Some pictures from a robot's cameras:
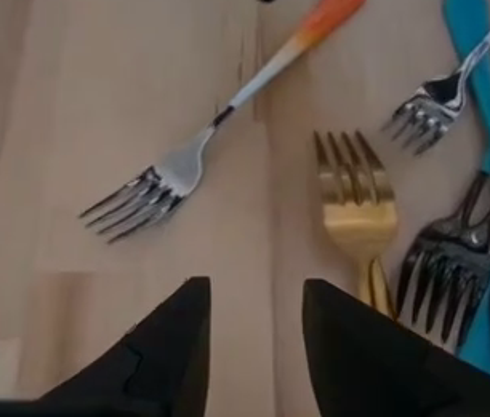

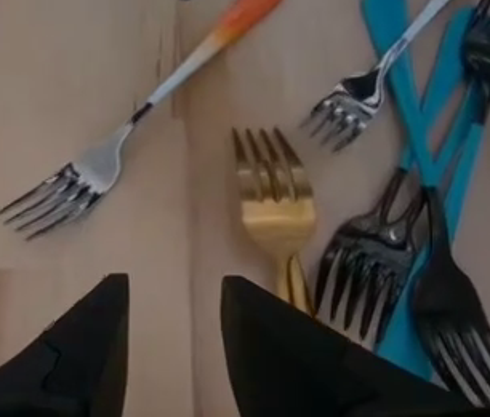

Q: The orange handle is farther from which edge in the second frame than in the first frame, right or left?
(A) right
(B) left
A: (A)
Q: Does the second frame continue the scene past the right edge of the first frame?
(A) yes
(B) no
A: (A)
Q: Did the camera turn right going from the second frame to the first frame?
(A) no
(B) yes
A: (A)
